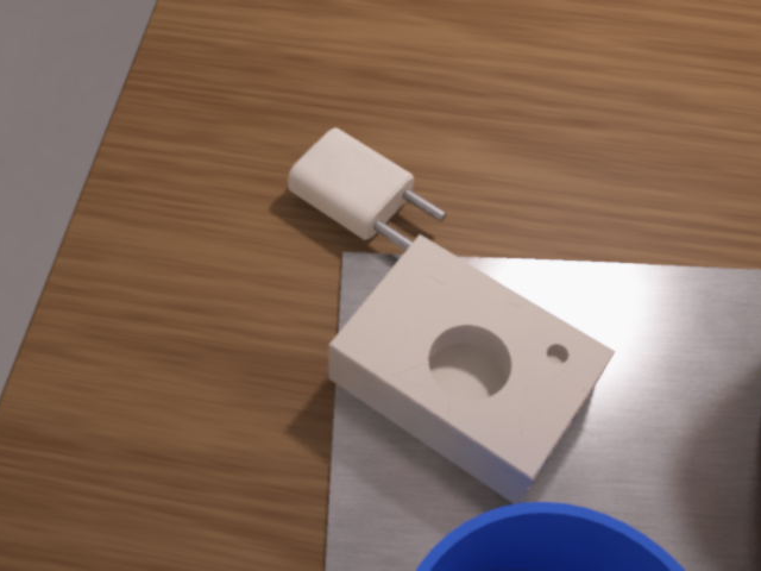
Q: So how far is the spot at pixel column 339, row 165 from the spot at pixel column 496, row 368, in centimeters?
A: 10.2
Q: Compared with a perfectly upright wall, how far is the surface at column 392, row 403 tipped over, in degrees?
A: 0
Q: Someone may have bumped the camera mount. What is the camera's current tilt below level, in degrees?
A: 60
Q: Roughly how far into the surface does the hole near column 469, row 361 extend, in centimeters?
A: 1.4
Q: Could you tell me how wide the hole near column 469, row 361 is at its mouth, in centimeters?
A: 2.8
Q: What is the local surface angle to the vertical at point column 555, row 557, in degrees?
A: 1
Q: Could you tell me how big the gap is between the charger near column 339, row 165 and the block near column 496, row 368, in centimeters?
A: 0.4
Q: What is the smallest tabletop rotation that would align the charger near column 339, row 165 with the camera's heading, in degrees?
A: 57
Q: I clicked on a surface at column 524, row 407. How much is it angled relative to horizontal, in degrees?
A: 0
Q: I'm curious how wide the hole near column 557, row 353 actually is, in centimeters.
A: 0.7
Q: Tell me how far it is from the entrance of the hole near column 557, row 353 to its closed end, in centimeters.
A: 0.4
